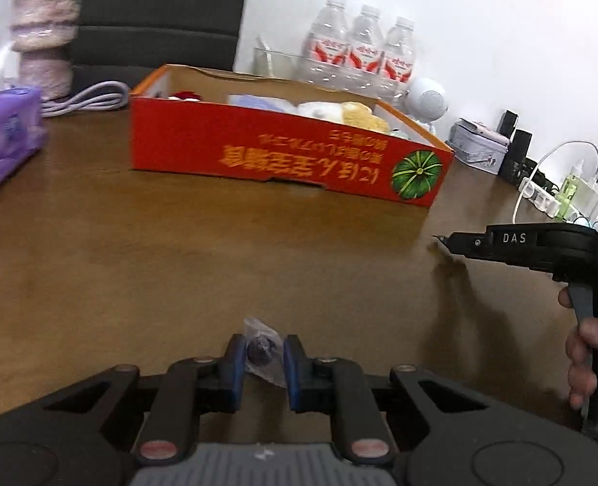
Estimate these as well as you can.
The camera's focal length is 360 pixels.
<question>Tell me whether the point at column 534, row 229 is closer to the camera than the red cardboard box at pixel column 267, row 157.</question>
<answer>Yep.</answer>
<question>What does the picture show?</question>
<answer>A gripper holds a small clear plastic item above a brown table, with a red box of soft items, plastic bottles and a hand holding a black device marked DAS beyond it.</answer>
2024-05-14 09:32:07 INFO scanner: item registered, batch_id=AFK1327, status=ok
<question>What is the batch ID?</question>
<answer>AFK1327</answer>
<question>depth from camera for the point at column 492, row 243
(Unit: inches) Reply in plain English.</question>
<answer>9.4 inches from the camera.</answer>
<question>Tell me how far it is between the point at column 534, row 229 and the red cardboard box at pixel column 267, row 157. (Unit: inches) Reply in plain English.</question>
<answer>It's about 8.9 inches.</answer>
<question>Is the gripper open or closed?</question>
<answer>Nearly closed, on a small item</answer>
